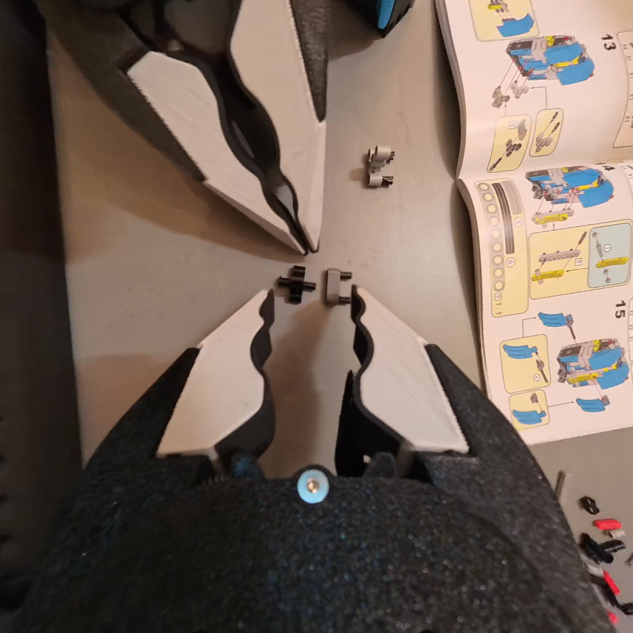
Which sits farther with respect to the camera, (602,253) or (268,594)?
(602,253)

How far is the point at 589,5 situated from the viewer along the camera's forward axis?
171 mm

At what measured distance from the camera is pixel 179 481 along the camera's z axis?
0.056m

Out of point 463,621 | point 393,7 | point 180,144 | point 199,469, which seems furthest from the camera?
point 393,7

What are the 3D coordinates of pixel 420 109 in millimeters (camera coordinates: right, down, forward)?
(70, -139, 178)

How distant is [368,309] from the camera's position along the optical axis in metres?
0.112

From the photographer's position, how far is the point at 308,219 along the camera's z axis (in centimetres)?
13.9

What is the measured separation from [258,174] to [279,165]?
1.1 cm

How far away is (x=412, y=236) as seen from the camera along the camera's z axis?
0.179m

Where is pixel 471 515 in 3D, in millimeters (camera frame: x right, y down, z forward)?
(28, 36, 47)

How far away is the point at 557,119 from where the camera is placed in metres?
0.166

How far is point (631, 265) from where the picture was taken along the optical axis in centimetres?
17.6

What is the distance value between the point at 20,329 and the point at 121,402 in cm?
6.6

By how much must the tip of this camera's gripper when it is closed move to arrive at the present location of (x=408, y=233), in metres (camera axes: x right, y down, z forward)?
(0.063, -0.041, 0.027)

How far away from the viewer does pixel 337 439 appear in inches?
6.96

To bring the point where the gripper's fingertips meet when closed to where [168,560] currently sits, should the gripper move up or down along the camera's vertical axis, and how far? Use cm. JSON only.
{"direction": "down", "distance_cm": 5.4}

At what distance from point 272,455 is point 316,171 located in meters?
0.170

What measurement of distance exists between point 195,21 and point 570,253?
23.3 centimetres

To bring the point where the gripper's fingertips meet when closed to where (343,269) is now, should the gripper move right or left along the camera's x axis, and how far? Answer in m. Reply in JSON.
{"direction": "right", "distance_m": 0.019}

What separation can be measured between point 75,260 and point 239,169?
5.03 inches

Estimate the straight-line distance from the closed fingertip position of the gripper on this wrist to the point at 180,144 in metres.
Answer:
0.090

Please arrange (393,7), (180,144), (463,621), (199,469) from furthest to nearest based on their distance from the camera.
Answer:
(393,7) > (180,144) > (199,469) > (463,621)

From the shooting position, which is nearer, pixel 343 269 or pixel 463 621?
pixel 463 621

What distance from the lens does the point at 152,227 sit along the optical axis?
0.553ft

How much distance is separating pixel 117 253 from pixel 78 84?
107mm

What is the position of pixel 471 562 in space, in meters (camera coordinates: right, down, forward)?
(0.025, 0.039, 0.042)

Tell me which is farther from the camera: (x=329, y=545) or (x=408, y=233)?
(x=408, y=233)
